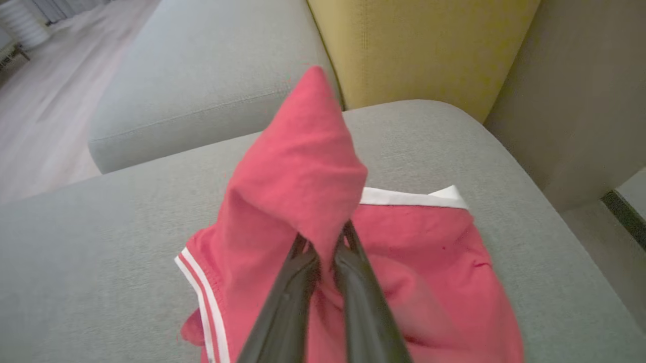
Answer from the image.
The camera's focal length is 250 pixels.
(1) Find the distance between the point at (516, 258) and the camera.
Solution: 217mm
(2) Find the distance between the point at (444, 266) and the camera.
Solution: 188mm
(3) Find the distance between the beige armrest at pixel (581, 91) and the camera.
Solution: 361mm
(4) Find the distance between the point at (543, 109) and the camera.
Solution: 429mm
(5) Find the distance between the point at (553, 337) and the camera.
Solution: 180mm
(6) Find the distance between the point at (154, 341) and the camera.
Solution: 207mm
